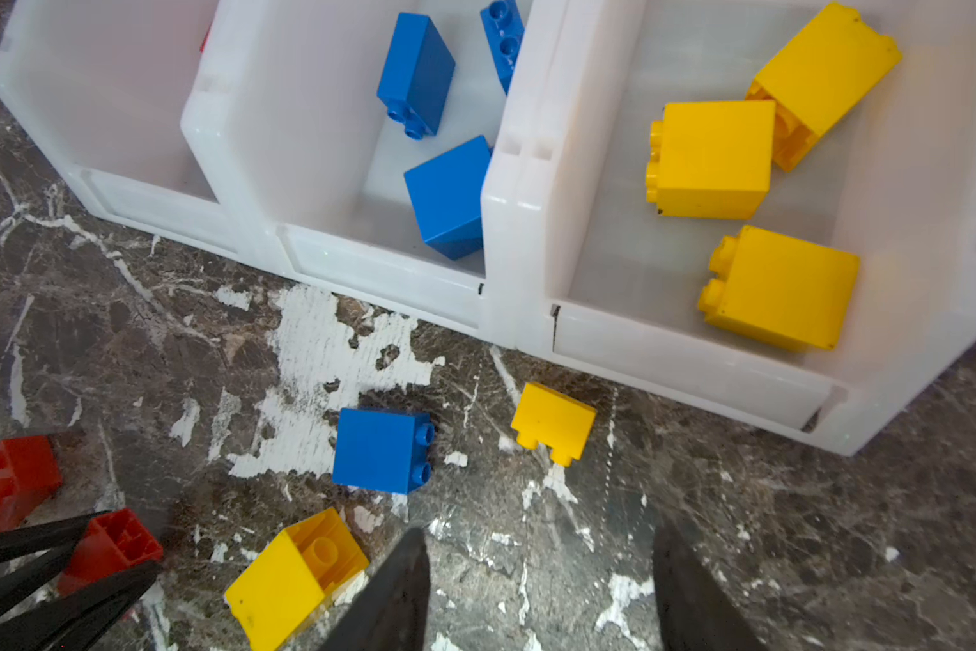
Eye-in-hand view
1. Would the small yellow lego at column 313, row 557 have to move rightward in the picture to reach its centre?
Yes.
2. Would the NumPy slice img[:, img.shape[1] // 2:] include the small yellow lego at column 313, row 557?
No.
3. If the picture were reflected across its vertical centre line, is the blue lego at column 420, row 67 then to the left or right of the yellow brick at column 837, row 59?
Right.
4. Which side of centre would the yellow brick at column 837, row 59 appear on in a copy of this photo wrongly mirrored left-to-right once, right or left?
Left.
